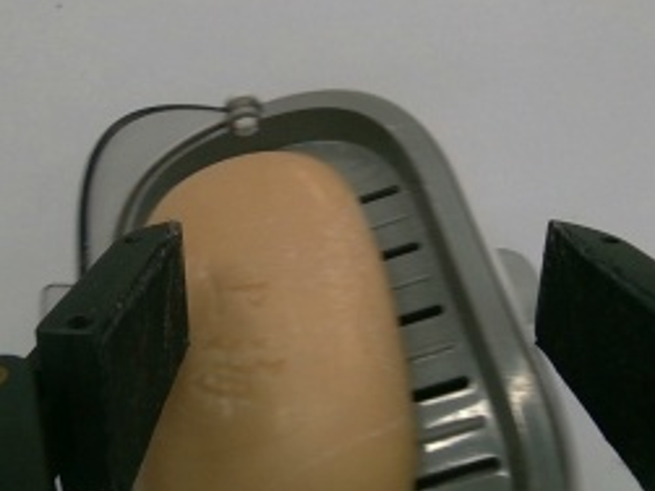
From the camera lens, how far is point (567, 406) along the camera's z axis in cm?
16.2

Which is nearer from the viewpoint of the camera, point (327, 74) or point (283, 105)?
point (283, 105)

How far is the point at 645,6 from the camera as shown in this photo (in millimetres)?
250

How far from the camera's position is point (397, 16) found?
9.37 inches

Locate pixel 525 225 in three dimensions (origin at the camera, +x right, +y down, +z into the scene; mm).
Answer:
(65, -7, 191)

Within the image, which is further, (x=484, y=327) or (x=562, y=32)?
(x=562, y=32)

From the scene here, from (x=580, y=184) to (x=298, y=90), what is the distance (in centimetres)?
10.7

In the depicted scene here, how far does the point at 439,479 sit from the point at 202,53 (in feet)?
0.584

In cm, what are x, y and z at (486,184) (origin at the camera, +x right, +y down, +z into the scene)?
(5.5, -2.1, 19.8)

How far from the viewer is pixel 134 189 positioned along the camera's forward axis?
0.471ft

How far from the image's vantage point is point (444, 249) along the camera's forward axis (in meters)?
0.128

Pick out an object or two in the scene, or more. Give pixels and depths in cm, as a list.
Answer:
- grey slotted soap dish (465, 257): 12.3 cm

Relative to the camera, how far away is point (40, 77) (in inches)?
8.32

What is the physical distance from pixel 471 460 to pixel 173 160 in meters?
0.100

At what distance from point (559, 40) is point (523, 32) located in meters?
0.015

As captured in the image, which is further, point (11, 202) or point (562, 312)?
point (11, 202)

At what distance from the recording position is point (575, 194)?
7.80 inches

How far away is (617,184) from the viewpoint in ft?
0.661
